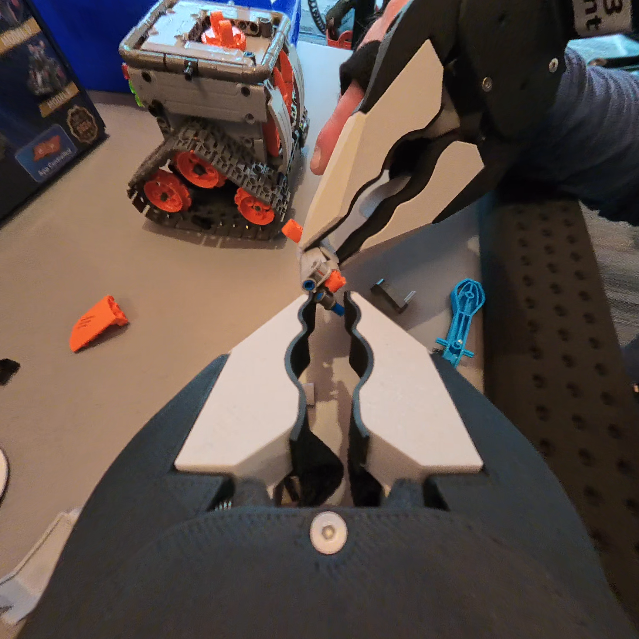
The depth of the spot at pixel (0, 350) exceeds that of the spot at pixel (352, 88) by 6 cm.
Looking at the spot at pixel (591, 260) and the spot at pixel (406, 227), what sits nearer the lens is the spot at pixel (406, 227).
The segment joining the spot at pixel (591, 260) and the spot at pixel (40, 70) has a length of 50 cm.
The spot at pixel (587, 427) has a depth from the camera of 18 cm.
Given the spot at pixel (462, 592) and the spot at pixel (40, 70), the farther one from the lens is the spot at pixel (40, 70).
